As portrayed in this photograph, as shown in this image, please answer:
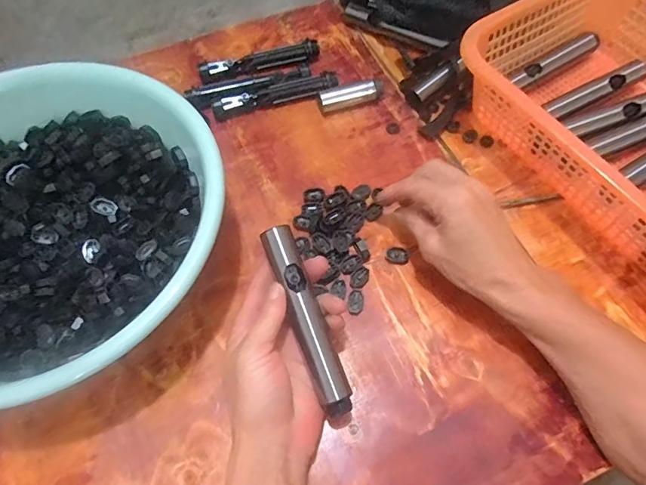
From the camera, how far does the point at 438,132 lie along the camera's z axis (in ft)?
1.650

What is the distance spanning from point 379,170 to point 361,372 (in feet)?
0.689

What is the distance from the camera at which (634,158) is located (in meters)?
0.503

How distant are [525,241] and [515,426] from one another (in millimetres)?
172

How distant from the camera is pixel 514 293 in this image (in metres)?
0.353

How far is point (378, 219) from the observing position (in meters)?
0.449

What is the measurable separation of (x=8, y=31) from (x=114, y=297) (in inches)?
12.91

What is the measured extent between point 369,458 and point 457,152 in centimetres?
31.9

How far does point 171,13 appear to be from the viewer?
53.6cm

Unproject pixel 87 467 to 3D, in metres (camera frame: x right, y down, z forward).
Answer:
(-0.174, 0.167, 0.338)

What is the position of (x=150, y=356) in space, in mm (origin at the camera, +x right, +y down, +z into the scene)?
(-144, 95, 381)

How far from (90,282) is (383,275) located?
0.860ft

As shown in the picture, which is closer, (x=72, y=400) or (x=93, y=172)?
(x=72, y=400)

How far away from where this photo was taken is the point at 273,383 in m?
0.311

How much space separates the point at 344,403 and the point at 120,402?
179 millimetres

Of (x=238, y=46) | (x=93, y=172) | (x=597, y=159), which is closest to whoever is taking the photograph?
(x=597, y=159)

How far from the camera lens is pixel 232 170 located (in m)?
0.479

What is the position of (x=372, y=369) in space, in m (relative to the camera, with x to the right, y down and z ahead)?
(0.041, 0.105, 0.379)

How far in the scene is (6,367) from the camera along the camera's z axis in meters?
0.334

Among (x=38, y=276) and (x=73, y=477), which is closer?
(x=73, y=477)

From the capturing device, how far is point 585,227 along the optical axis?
0.446 metres

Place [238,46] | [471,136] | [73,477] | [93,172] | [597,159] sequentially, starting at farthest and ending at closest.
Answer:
[238,46] → [471,136] → [93,172] → [597,159] → [73,477]

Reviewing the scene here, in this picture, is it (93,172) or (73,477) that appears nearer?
(73,477)
